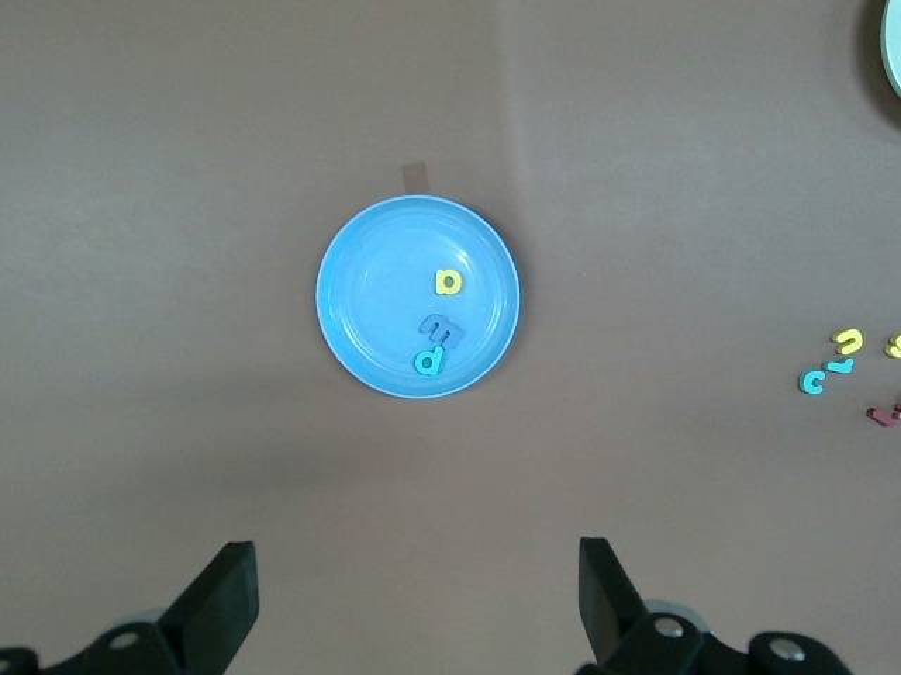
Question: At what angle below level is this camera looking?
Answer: About 82°

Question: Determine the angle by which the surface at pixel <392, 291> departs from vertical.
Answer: About 88°

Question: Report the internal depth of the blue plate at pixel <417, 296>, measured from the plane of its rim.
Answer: About 18 mm

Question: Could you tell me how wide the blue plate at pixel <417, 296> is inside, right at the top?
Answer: About 185 mm

